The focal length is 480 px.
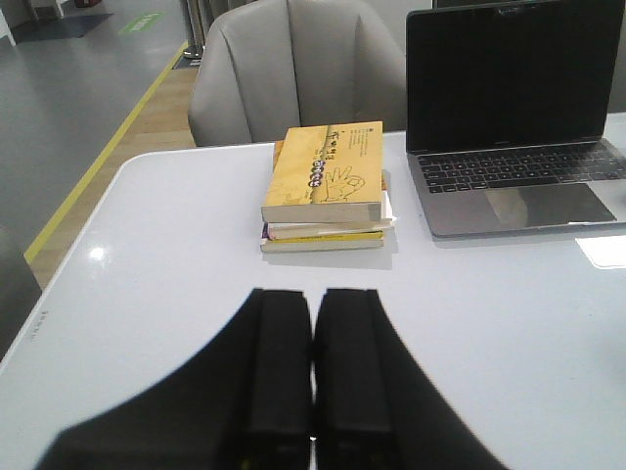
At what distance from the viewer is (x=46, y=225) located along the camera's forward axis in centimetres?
207.0

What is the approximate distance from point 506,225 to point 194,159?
0.506 metres

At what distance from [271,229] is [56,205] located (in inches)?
77.23

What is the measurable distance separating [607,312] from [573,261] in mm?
76

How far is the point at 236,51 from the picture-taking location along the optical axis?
3.342 ft

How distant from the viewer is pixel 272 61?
1.051 metres

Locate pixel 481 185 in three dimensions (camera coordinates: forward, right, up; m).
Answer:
(0.667, 0.233, 0.038)

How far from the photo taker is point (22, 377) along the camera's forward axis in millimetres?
483

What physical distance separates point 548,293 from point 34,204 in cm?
229.9

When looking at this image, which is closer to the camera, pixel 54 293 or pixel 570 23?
pixel 54 293

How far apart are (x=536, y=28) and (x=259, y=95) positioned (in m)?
0.577

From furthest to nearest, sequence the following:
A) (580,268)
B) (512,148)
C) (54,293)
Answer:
(512,148) > (54,293) > (580,268)

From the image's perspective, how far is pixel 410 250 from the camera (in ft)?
1.924

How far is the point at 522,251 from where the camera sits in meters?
0.568

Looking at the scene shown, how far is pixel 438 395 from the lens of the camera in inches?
3.09

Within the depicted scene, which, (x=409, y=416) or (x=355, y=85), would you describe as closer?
(x=409, y=416)

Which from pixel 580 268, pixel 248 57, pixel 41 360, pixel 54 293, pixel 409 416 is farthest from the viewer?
pixel 248 57

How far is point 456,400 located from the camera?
42.3cm

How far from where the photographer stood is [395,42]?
102.2 centimetres

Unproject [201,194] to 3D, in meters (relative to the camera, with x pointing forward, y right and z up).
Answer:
(0.727, -0.171, 0.028)

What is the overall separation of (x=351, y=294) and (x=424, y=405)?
1.52 inches

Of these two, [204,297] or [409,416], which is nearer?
[409,416]

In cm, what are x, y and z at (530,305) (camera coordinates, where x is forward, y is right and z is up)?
(50.1, 22.5, -9.5)
